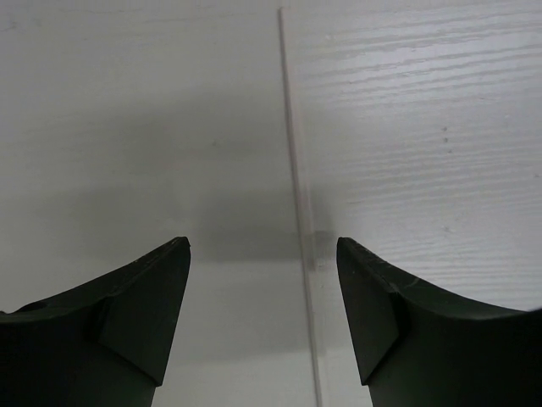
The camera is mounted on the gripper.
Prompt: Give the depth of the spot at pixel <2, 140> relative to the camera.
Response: roughly 15.1 centimetres

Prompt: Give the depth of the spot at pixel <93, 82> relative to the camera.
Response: roughly 14.2 centimetres

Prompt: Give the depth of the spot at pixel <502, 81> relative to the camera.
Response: roughly 13.3 centimetres

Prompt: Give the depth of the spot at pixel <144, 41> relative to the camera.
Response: roughly 13.6 centimetres

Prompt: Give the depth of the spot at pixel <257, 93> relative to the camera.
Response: roughly 14.0 centimetres

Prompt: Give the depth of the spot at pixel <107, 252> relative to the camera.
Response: roughly 16.5 centimetres

